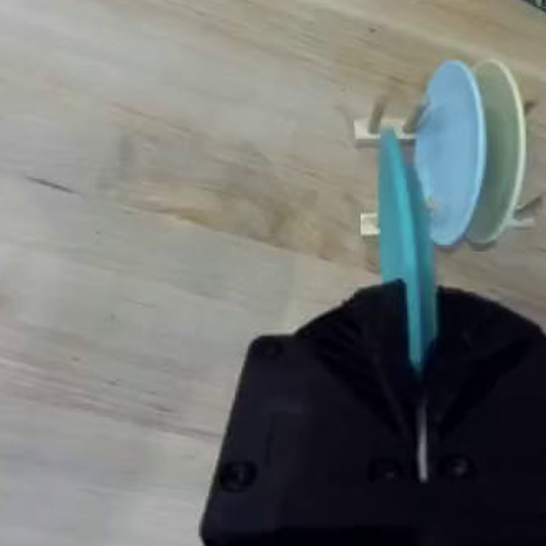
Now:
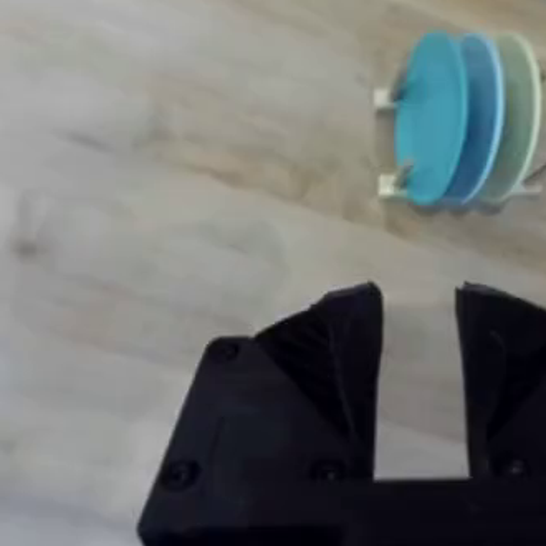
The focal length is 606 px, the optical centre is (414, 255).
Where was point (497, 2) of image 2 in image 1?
[483, 20]
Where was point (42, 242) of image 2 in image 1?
[1, 294]
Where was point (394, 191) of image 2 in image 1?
[375, 228]
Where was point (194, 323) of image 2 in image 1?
[163, 378]
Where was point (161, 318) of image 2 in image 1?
[128, 371]
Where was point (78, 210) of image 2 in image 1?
[39, 259]
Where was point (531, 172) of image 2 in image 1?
[524, 203]
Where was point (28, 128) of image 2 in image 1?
out of view
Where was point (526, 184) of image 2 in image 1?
[518, 216]
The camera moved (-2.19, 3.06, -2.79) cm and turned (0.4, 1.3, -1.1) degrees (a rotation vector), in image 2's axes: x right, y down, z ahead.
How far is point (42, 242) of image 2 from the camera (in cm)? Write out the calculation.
In image 1: (1, 294)
Lens distortion: small
With the camera's turn undone = (1, 294) rotated by (-0.4, -1.3, 1.1) degrees = (-20, 291)
Shift in x = -20 - 42 = -62 px
Pixels from centre = -20 - 414 = -434 px
Depth = (focal length * move right - pixels from centre * move ahead) / shift = (606 * (-2.19) - (-434) * (-2.79)) / (-62) = (-1327.14 - 1210.86) / (-62) = -2538 / (-62) = 40.9 cm
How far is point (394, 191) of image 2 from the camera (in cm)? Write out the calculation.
In image 1: (375, 228)
Lens distortion: small
With the camera's turn undone = (375, 228) rotated by (-0.4, -1.3, 1.1) degrees = (362, 231)
Shift in y = 231 - 191 = 40 px
Pixels from centre = 231 - 255 = -24 px
Depth = (focal length * move down - pixels from centre * move ahead) / shift = (606 * 3.06 - (-24) * (-2.79)) / 40 = (1854.36 - 66.96) / 40 = 1787.4 / 40 = 44.7 cm
